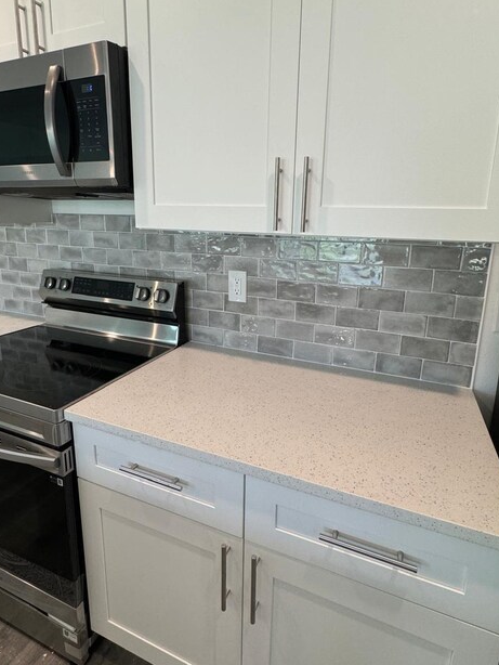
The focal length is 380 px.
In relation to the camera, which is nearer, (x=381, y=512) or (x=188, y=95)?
(x=381, y=512)

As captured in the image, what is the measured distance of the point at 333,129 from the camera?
88cm

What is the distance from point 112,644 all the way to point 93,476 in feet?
2.55

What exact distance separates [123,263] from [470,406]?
1394mm

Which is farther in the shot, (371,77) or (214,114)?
(214,114)

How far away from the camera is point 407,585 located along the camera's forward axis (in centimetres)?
81

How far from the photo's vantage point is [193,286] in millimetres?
1530

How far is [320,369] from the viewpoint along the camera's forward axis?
136 centimetres

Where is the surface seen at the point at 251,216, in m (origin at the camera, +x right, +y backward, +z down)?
(0.01, -1.02, -0.33)

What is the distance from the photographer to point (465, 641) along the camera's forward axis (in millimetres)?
794

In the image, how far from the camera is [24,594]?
4.50 feet

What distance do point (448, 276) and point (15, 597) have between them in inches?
70.3

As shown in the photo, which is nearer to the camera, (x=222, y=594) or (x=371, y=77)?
(x=371, y=77)

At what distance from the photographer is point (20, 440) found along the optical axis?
45.1 inches

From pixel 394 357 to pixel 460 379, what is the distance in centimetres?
20

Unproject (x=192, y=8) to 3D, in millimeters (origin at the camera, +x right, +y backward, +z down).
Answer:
(-152, -931, -861)

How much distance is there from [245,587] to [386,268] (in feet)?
3.18

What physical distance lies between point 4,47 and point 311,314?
4.50ft

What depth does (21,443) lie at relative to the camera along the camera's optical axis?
1.15 meters

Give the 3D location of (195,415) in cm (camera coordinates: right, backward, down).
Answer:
(-15, -106, 21)

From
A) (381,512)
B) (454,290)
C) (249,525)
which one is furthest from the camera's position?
(454,290)

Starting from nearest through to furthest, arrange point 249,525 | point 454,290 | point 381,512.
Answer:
1. point 381,512
2. point 249,525
3. point 454,290

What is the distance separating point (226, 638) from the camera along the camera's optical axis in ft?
3.56
